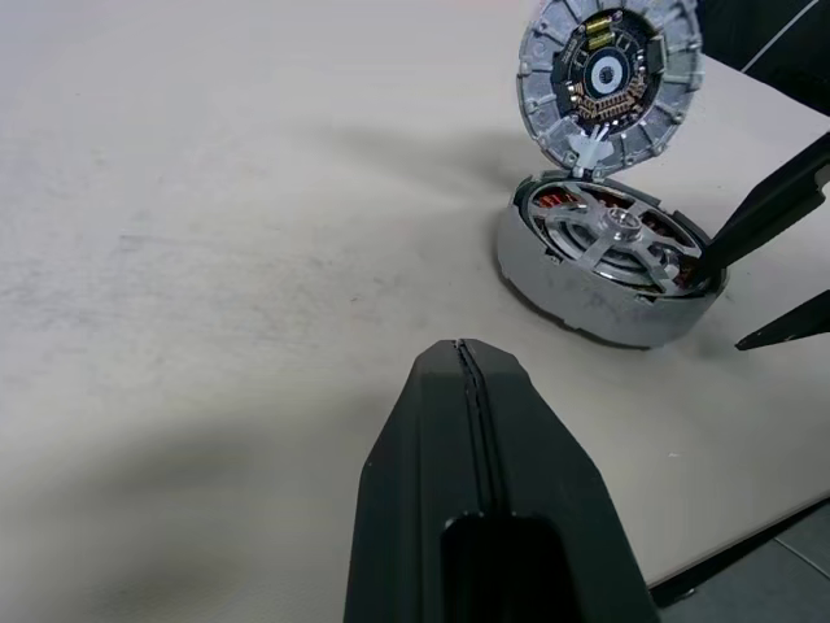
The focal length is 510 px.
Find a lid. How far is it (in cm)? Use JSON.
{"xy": [610, 68], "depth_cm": 21.5}
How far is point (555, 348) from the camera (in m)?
0.187
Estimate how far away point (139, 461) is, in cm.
12.1
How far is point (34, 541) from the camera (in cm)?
10.4
